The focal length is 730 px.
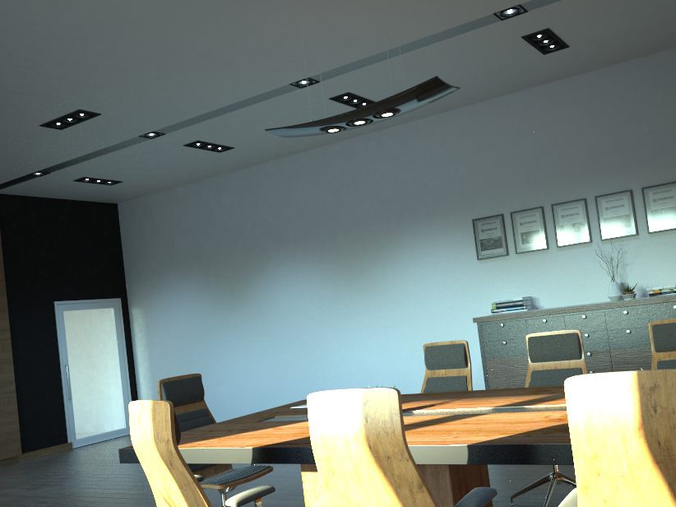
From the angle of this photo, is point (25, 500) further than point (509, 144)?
No

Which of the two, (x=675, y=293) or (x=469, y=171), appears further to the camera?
(x=469, y=171)

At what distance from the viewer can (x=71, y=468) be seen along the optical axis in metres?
8.80

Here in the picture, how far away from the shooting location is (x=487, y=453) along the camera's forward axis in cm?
293

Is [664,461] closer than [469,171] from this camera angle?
Yes

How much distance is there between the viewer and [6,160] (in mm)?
8717

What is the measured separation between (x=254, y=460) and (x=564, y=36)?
5.00 meters

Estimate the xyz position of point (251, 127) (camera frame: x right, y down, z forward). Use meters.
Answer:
(-1.00, -1.45, 8.54)

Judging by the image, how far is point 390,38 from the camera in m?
6.29

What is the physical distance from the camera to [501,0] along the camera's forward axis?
5764 millimetres

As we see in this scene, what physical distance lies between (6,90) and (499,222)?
5217 mm

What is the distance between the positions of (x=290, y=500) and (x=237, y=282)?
5195 millimetres

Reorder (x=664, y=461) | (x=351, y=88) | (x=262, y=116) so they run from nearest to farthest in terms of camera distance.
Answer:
(x=664, y=461) → (x=351, y=88) → (x=262, y=116)

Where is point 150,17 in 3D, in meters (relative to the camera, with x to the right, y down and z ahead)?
(-1.35, -1.70, 5.39)

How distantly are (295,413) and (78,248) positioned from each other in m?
7.54

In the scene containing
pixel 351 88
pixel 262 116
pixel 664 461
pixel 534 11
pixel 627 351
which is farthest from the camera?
pixel 262 116

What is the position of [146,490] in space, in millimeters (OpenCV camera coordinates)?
(-1809, 2247, 6876)

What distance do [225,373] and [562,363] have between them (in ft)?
21.9

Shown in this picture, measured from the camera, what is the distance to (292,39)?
239 inches

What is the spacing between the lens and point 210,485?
15.3ft

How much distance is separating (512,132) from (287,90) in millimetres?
2684

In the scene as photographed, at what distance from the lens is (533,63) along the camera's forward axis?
7.39 meters

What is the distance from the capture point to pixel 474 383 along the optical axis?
28.0 ft
